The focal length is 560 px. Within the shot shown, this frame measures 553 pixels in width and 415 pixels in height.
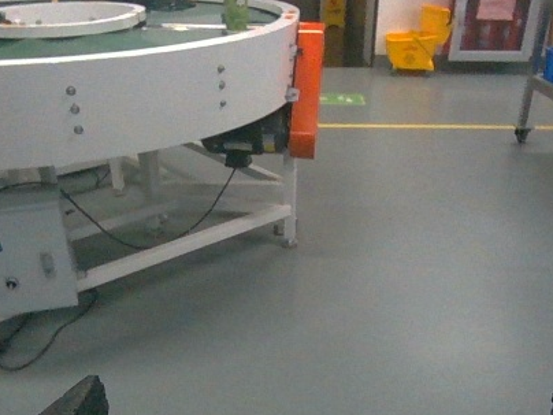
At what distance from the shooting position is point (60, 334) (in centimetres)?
170.7

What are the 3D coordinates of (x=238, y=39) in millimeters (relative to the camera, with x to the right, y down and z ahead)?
(-97, -437, 1493)

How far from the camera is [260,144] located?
185.8 centimetres

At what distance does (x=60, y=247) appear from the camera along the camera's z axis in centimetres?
148.0

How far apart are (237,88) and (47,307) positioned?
80.2 centimetres

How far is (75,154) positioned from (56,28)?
61.0 centimetres

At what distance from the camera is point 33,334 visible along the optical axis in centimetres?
170.9

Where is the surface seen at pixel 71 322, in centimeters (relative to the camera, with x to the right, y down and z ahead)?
(-65.4, 37.0, 175.9)

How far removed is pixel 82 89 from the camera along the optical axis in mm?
1281

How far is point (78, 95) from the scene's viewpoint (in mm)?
1282

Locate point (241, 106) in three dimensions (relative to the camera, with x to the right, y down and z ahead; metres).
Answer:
(-0.095, -0.276, 1.563)

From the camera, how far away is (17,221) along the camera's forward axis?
55.71 inches

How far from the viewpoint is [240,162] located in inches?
76.09

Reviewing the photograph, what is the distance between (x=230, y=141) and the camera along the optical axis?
1.872 m
